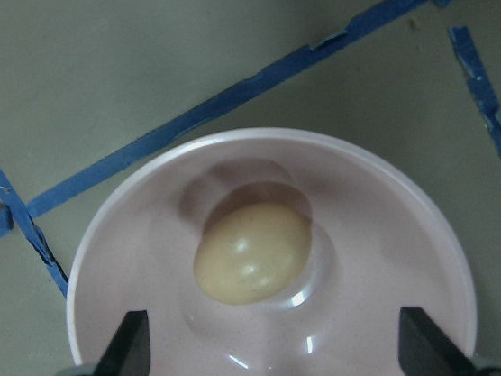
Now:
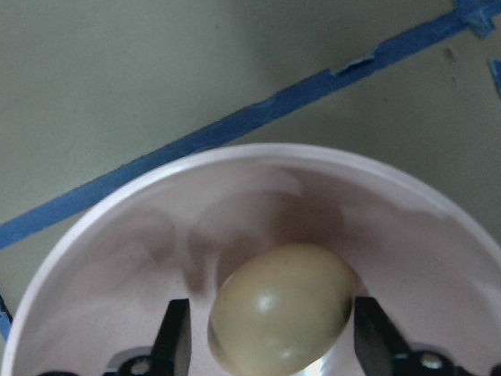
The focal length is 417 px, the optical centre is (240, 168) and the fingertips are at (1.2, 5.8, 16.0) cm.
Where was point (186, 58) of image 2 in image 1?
[185, 42]
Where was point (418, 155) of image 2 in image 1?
[387, 116]
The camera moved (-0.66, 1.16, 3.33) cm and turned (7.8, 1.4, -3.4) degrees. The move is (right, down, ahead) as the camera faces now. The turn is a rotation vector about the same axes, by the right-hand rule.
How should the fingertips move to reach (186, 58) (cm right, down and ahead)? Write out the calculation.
Match in image 1: (185, 42)
Lens distortion: small
Without the rotation = (185, 42) rotated by (-7.8, -1.4, 3.4) degrees = (182, 98)
Shift in y = 98 − 58 = 40 px
Pixels from centre = 98 − 168 = -70 px
Depth = (focal length × move down − pixels from centre × move ahead) / shift = (417 × 1.16 − (-70) × 3.33) / 40 = (483.72 − (-233.1)) / 40 = 716.82 / 40 = 17.9 cm
Right of the camera = (x − centre x) × depth / focal length = (186 − 240) × 17.9 / 417 = -2.3 cm
Down from the camera = (y − centre y) × depth / focal length = (58 − 168) × 17.9 / 417 = -4.7 cm
From the fingertips = (right, down, depth) − fingertips = (-2.3, -4.7, 17.9) − (1.2, 5.8, 16.0) = (-3.5, -10.5, 1.9) cm
Between the fingers? no
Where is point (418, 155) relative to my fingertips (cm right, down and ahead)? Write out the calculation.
Match in image 1: (387, 116)
Lens distortion: small
Without the rotation = (387, 116) rotated by (-7.8, -1.4, 3.4) degrees = (376, 182)
Shift in x = 376 − 418 = -42 px
Pixels from centre = 376 − 240 = 136 px
Depth = (focal length × move right − pixels from centre × move ahead) / shift = (417 × (-0.66) − 136 × 3.33) / (-42) = (-275.22 − 452.88) / (-42) = -728.1 / (-42) = 17.3 cm
Right of the camera = (x − centre x) × depth / focal length = (418 − 240) × 17.3 / 417 = 7.4 cm
Down from the camera = (y − centre y) × depth / focal length = (155 − 168) × 17.3 / 417 = -0.5 cm
From the fingertips = (right, down, depth) − fingertips = (7.4, -0.5, 17.3) − (1.2, 5.8, 16.0) = (6.2, -6.3, 1.3) cm
Between the fingers? no
